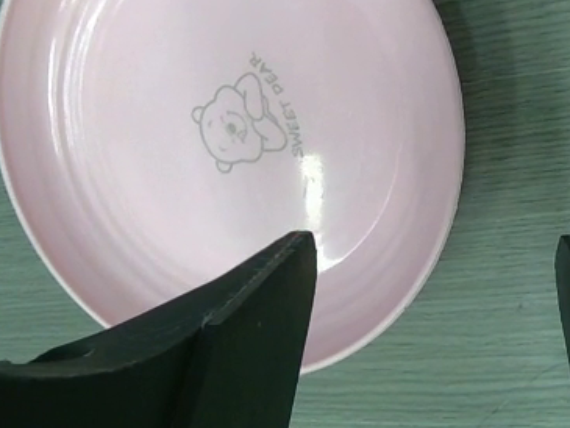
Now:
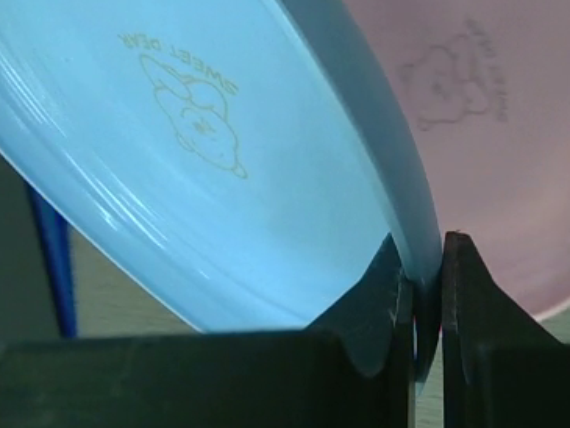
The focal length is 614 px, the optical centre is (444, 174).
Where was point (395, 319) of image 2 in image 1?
on the gripper
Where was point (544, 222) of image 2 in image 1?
[354, 251]
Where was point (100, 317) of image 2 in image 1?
out of view
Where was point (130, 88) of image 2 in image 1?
out of view
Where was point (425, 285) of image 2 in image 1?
on the gripper
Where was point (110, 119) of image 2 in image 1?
out of view
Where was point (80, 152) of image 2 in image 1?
out of view
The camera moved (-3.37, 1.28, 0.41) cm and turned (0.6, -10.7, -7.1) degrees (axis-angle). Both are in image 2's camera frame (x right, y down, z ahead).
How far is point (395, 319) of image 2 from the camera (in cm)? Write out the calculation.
In image 1: it moves with the camera, so can't triangulate
Depth ≈ 9.3 cm
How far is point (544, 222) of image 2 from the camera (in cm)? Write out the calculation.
In image 1: (354, 251)
Lens distortion: small
Corrected for the turn = (354, 251) rotated by (-0.6, 10.7, 7.1) degrees = (460, 252)
Shift in x = 460 - 544 = -84 px
Pixels from centre = 460 - 444 = 16 px
Depth = (focal length · move right - pixels from centre · move ahead) / shift = (614 · (-3.37) - 16 · 0.41) / (-84) = (-2069.18 - 6.56) / (-84) = -2075.74 / (-84) = 24.7 cm
